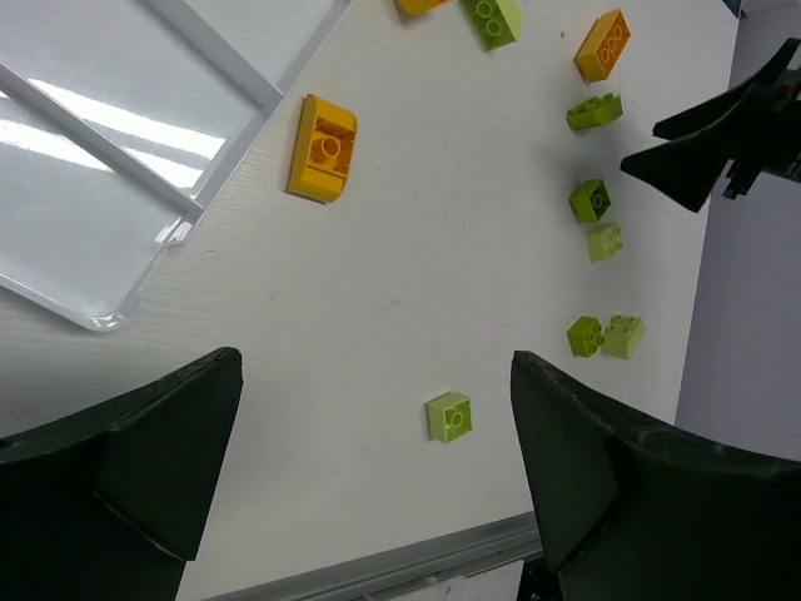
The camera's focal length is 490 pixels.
Q: A lid slides in horizontally and hides the orange brick at pixel (323,147) only after hiding the lime brick at pixel (451,417). From which side of the image does it enter: left or right?
A: right
Q: If the orange brick at pixel (323,147) and the lime brick at pixel (451,417) swapped places, which way would the lime brick at pixel (451,417) have to move across the image, right or left?
A: left
